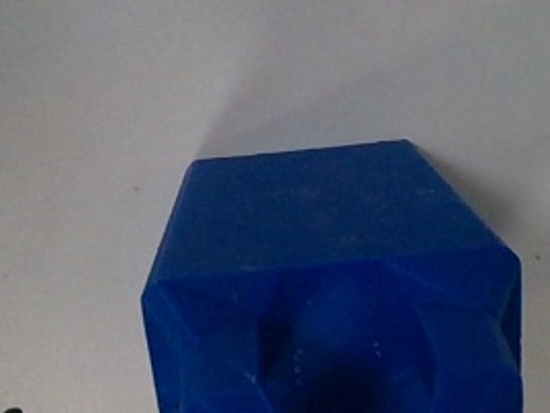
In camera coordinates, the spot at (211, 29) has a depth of 15.8 centimetres.
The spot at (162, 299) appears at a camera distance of 9.7 centimetres.
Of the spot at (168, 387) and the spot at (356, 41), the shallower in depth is the spot at (168, 387).
